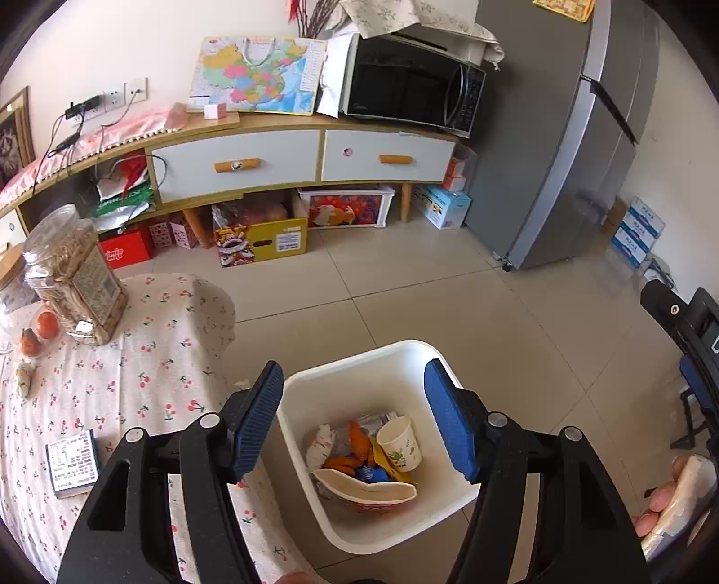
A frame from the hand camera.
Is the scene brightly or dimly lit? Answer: The scene is brightly lit.
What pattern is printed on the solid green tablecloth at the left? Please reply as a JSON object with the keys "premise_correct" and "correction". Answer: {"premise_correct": false, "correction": "The tablecloth is not solid green; it is whitish with a print of small red motifs and green leaves."}
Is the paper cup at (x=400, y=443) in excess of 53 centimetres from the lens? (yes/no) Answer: no
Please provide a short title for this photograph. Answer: Gripper Above an Open Waste Bin
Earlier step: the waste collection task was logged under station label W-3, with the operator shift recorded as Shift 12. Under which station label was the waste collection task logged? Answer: The waste collection task was logged under station label W-3.
